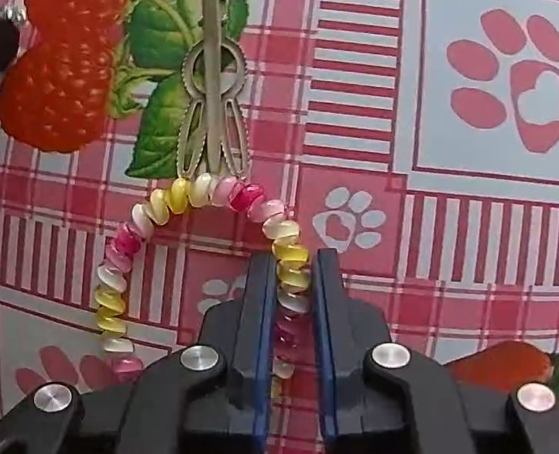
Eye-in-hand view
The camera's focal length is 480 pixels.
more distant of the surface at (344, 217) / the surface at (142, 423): the surface at (344, 217)
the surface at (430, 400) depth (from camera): 7 cm
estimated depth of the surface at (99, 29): 14 cm
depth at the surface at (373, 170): 13 cm
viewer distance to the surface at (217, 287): 14 cm
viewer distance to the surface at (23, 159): 14 cm
